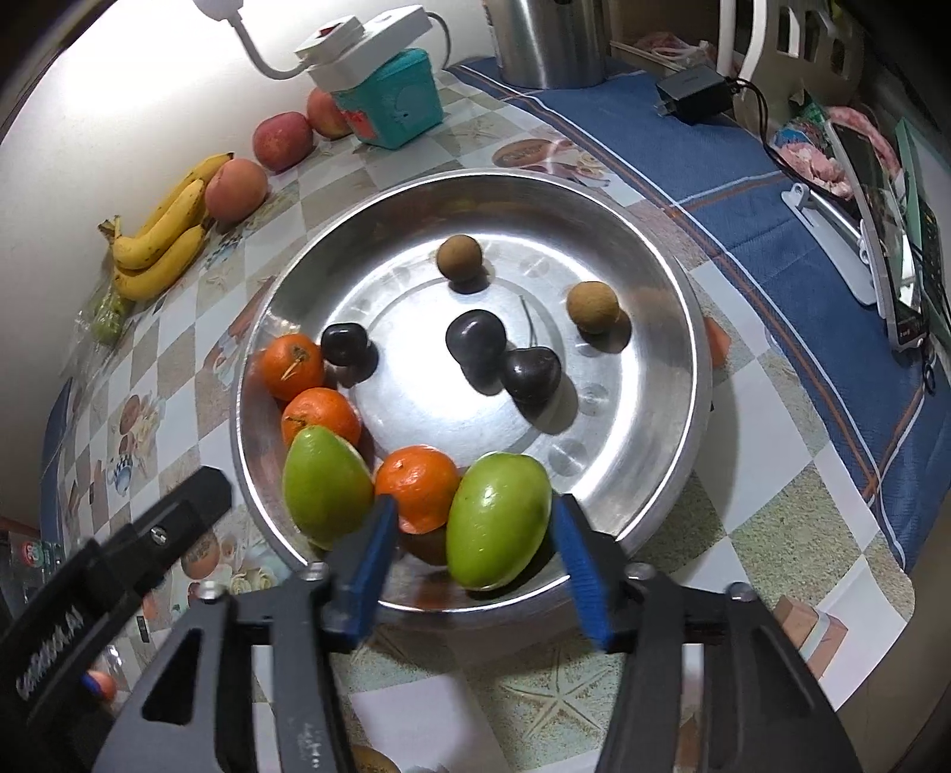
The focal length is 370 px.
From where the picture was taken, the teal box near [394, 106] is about 9 in away.
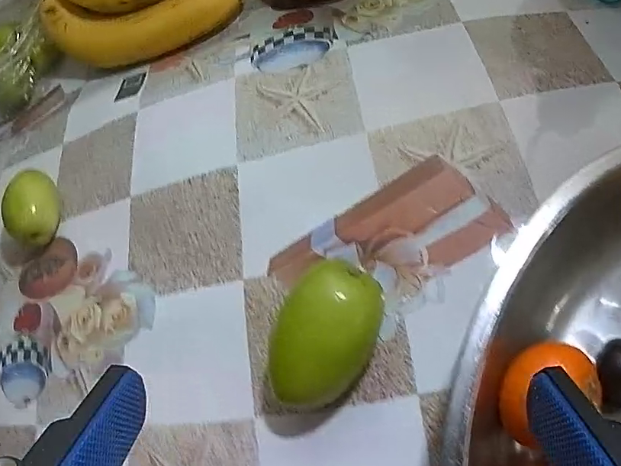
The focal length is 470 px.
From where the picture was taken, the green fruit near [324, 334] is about 6 in away.
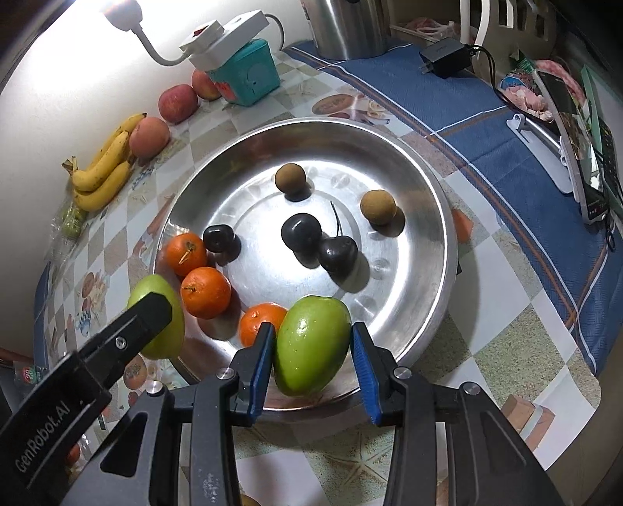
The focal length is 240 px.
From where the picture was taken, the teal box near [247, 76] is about 9 in away.
